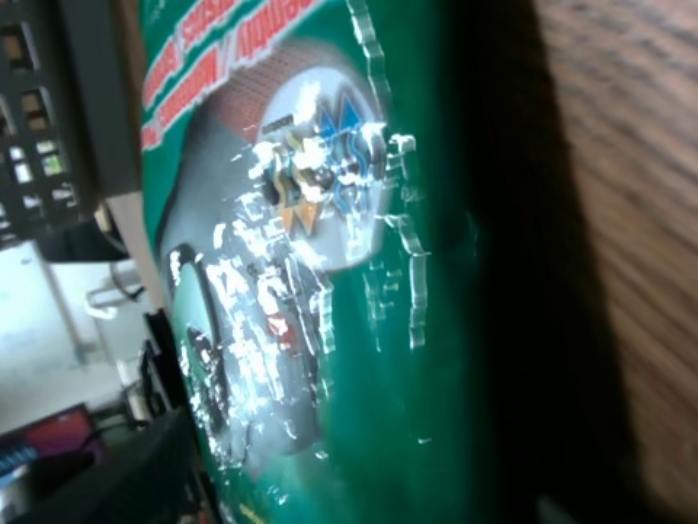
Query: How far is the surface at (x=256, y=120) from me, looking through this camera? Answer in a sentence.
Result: The distance from the camera to the surface at (x=256, y=120) is 8.2 cm.
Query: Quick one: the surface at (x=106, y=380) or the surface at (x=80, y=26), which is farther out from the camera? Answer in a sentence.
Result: Of the two, the surface at (x=80, y=26) and the surface at (x=106, y=380), the farther is the surface at (x=106, y=380).
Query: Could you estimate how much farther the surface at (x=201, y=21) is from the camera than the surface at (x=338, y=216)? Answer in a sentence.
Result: Along the optical axis, the surface at (x=201, y=21) is offset behind the surface at (x=338, y=216) by 2.1 cm.
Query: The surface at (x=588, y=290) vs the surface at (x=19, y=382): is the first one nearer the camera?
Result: Yes.
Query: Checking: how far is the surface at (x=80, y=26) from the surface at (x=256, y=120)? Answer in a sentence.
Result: The distance from the surface at (x=80, y=26) to the surface at (x=256, y=120) is 24.2 cm.
